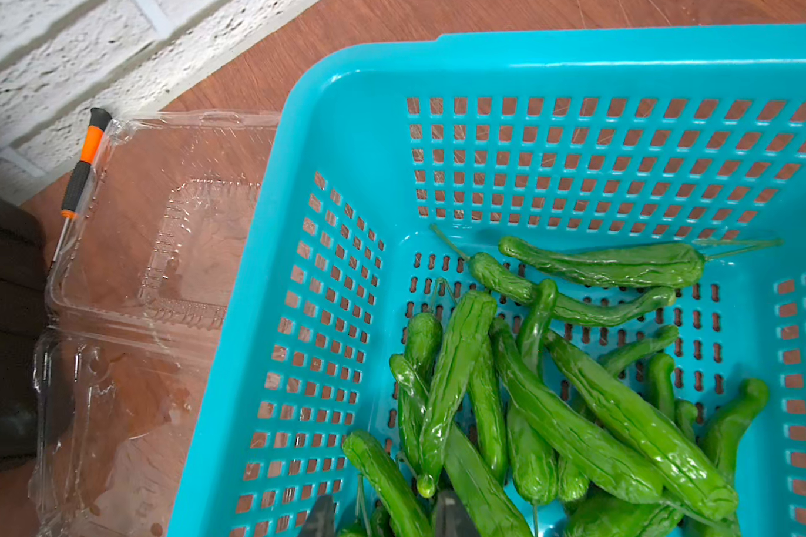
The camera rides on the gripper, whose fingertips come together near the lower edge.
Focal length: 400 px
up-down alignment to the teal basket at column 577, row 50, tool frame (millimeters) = up: 99
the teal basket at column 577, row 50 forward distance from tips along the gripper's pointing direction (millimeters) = 106
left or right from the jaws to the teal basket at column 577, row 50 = right
